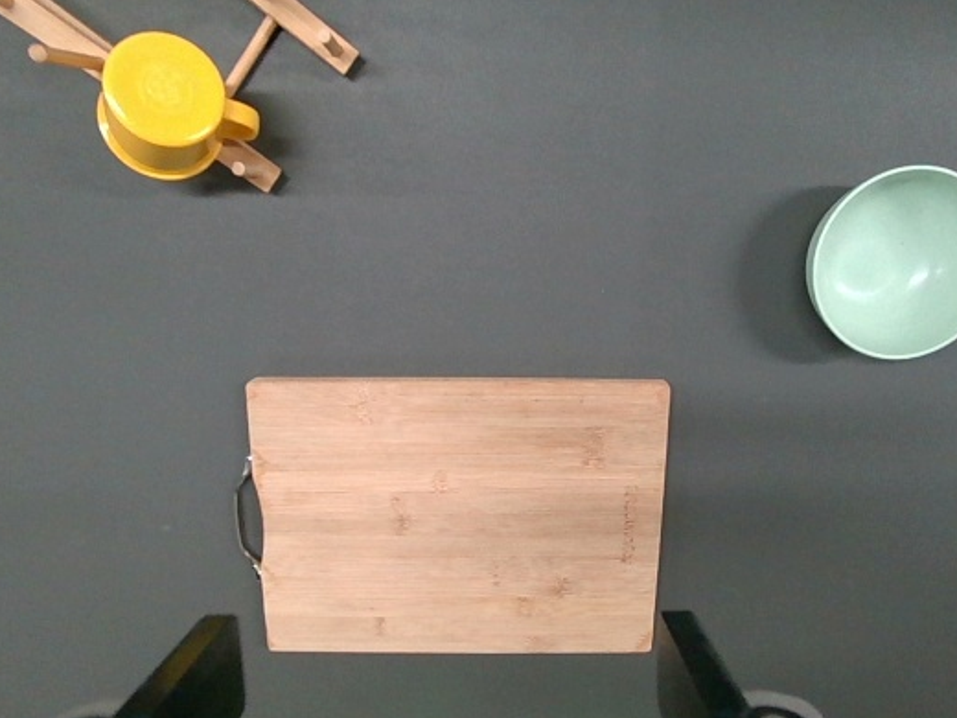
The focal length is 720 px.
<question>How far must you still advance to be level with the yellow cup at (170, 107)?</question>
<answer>Roughly 0.273 m ahead of the tips.</answer>
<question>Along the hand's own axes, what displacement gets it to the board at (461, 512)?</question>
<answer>In the end effector's own frame, reaching the board at (461, 512) takes a move of 0.020 m to the left, 0.074 m down and 0.410 m forward.</answer>
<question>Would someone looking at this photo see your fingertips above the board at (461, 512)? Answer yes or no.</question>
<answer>No.</answer>
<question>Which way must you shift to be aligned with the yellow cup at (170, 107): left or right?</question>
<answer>Going by the photo, left.</answer>
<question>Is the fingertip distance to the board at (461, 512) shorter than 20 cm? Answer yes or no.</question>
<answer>no</answer>
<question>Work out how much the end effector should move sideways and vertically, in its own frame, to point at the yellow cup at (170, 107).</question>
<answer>It's 0.184 m to the left and 0.205 m up in the gripper's frame.</answer>
